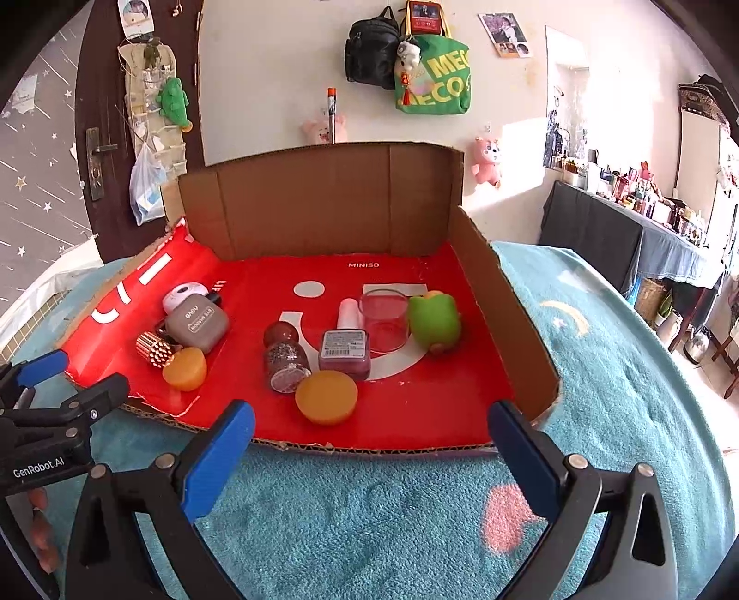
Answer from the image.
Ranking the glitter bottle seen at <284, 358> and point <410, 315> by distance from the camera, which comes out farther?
point <410, 315>
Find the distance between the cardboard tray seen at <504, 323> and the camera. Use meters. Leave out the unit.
0.164
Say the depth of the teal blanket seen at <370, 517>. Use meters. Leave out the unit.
0.122
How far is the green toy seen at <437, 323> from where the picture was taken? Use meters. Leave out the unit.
0.198
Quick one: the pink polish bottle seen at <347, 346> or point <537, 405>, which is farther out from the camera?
pink polish bottle seen at <347, 346>
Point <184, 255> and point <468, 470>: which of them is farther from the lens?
point <184, 255>
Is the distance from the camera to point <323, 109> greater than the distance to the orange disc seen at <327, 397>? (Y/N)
Y.
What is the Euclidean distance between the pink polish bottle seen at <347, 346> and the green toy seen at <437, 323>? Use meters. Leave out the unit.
0.066
